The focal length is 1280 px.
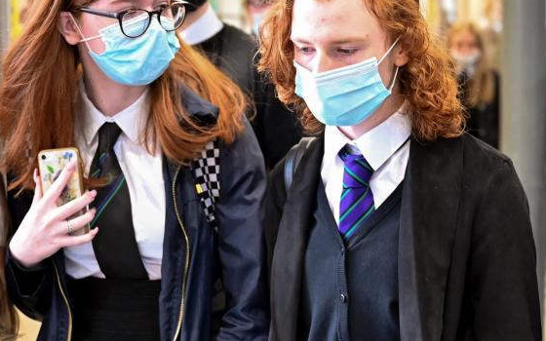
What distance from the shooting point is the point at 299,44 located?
219 cm

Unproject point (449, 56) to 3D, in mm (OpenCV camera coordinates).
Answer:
(325, -211, 2345)

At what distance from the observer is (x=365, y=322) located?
2119 millimetres

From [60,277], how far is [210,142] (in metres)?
0.37

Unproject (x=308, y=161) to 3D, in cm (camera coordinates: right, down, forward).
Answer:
(6, -2, 225)

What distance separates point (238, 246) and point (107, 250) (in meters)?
0.25

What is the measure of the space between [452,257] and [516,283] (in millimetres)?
113

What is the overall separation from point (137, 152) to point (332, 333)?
57 cm

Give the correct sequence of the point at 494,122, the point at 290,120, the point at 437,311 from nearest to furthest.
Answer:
the point at 437,311
the point at 290,120
the point at 494,122

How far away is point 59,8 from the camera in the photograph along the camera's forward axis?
2.45 m

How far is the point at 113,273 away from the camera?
7.89ft

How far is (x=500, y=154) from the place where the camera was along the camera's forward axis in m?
2.19

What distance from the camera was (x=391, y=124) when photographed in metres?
2.20

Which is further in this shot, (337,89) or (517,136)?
(517,136)

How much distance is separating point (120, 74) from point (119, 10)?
0.39 feet

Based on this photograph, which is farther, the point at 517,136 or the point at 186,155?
the point at 517,136

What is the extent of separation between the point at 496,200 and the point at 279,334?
0.43 m

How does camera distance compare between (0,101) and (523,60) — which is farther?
(523,60)

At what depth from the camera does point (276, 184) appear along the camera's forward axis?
2312 mm

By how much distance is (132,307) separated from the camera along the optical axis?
2388mm

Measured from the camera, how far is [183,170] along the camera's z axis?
2.40 metres

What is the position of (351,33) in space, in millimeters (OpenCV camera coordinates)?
(131, -228, 2140)

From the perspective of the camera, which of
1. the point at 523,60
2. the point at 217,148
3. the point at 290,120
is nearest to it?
the point at 217,148
